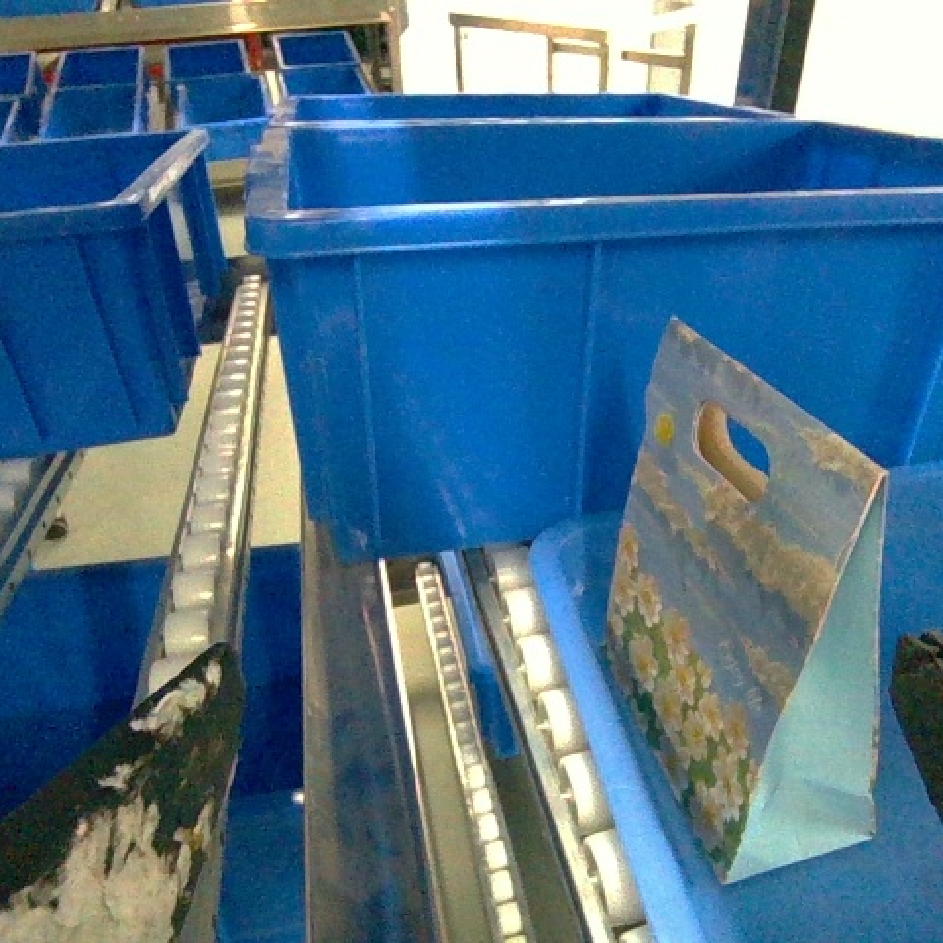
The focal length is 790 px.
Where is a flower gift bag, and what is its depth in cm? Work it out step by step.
Pixel: (747, 568)
Edges: (737, 879), (752, 374)
Span in the image = sqrt((752 - 737)^2 + (879 - 374)^2) = 505 px
True span: about 16.5 cm
Distance from the camera = focal length * true span / span in the image = 790 * 16.5 / 505 = 25.8 cm
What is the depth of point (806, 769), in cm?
24.9
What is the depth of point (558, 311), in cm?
35.0
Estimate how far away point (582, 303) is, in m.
0.350
